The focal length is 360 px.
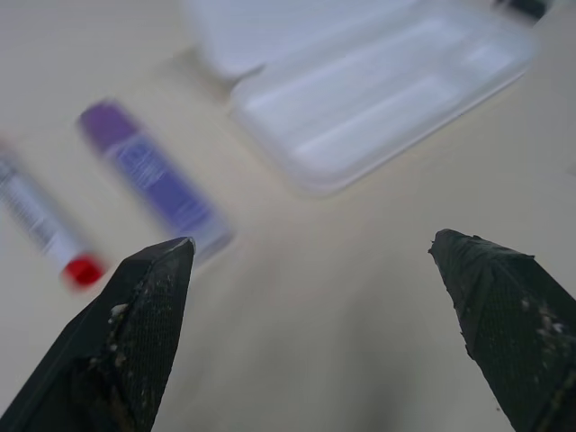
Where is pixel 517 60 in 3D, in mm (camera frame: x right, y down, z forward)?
(175, -122, 270)

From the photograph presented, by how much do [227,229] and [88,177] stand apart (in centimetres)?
9.7

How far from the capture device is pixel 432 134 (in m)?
0.225

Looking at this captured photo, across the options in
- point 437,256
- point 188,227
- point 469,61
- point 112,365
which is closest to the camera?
point 112,365

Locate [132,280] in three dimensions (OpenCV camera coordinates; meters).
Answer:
(-0.031, 0.012, 0.070)

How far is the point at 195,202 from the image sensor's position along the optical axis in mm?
186

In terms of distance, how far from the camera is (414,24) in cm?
29.0

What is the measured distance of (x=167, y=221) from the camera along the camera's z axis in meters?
0.183

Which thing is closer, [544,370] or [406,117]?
[544,370]

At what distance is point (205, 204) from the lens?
0.610ft

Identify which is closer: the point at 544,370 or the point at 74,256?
the point at 544,370

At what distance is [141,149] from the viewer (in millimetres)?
209

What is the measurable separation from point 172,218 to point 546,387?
0.162 metres

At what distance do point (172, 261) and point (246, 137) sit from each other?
0.518ft

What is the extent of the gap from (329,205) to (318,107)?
0.262 feet

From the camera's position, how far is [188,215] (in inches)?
7.16

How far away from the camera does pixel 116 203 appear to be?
20.3cm

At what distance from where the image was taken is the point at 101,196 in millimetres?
206

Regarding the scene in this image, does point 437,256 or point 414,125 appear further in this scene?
point 414,125

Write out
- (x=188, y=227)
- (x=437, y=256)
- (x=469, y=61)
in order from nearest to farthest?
(x=437, y=256), (x=188, y=227), (x=469, y=61)

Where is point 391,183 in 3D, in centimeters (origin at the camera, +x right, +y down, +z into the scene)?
(5.9, -2.0, 20.4)

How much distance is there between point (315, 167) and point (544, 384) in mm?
160
